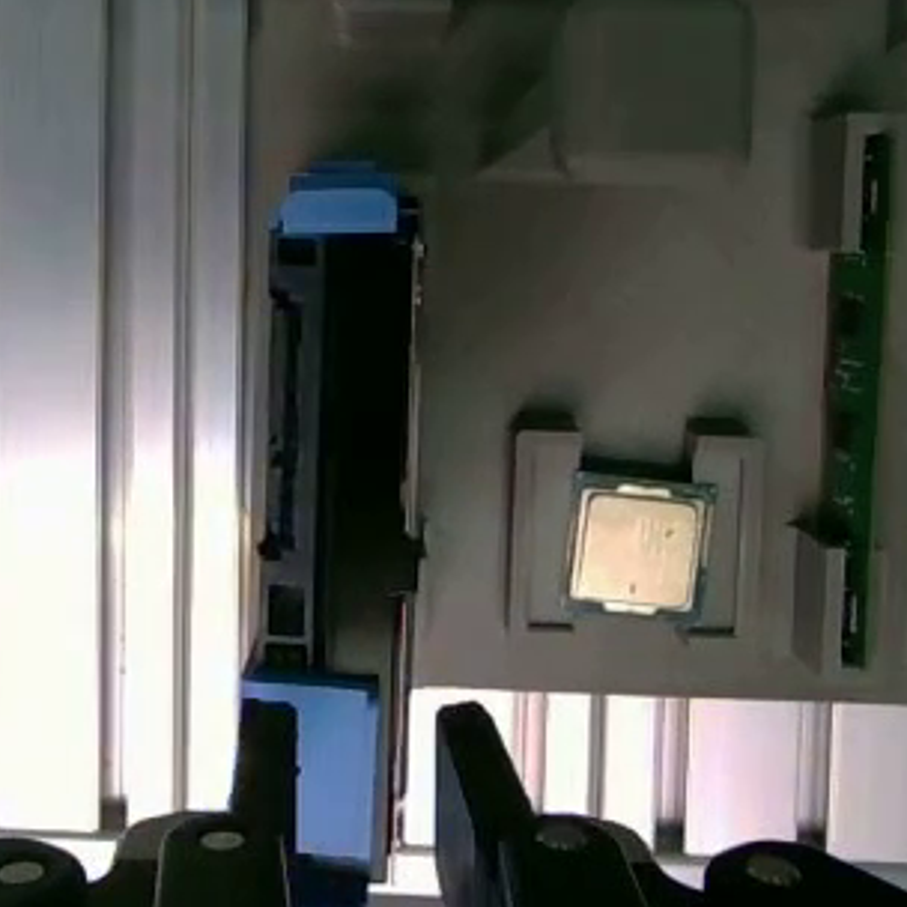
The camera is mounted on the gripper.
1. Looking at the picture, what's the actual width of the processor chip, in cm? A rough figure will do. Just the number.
3
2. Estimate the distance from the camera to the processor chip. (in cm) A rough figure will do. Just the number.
31
